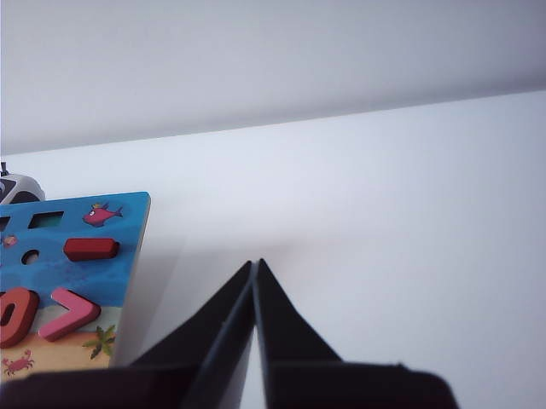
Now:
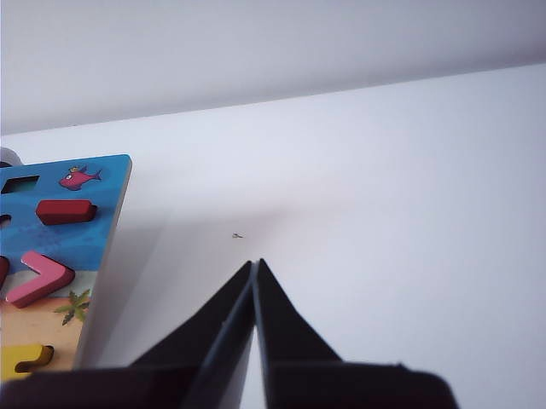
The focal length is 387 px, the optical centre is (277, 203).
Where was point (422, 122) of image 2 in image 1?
[423, 150]
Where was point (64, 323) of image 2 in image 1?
[92, 357]
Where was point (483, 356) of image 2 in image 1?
[476, 393]
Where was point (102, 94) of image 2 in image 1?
[115, 116]
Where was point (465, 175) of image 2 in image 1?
[463, 208]
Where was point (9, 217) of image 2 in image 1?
[37, 252]
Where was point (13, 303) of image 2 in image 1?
[45, 337]
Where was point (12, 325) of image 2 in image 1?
[44, 358]
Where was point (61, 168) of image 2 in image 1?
[85, 204]
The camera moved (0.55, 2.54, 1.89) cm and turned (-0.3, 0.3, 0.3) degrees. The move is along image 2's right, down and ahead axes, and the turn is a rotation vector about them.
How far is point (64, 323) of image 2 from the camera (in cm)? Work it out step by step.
Match in image 1: (92, 357)
Lens distortion: small
Corrected for the turn = (92, 357) rotated by (0.3, -0.3, -0.3) degrees = (91, 356)
Disparity in y = 356 - 323 = 33 px
Pixels from centre = 356 - 203 = 153 px
Depth = (focal length * move down - pixels from centre * move ahead) / disparity = (387 * 2.54 - 153 * 1.89) / 33 = (982.98 - 289.17) / 33 = 693.81 / 33 = 21.0 cm
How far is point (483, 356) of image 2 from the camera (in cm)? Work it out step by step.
Match in image 1: (476, 393)
Lens distortion: small
Corrected for the turn = (476, 393) rotated by (0.3, -0.3, -0.3) degrees = (474, 389)
Disparity in y = 389 - 356 = 33 px
Pixels from centre = 389 - 203 = 186 px
Depth = (focal length * move down - pixels from centre * move ahead) / disparity = (387 * 2.54 - 186 * 1.89) / 33 = (982.98 - 351.54) / 33 = 631.44 / 33 = 19.1 cm
